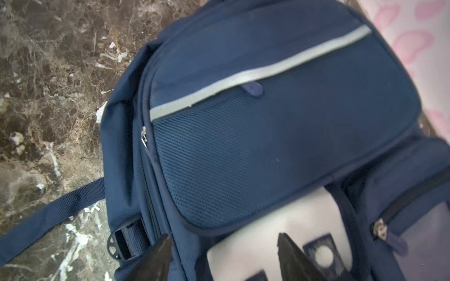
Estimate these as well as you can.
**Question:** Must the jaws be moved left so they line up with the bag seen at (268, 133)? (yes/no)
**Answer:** no

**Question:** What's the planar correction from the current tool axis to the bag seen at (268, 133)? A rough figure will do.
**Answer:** 4 centimetres right; 3 centimetres up

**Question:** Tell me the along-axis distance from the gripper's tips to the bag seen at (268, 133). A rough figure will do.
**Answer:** roughly 6 centimetres

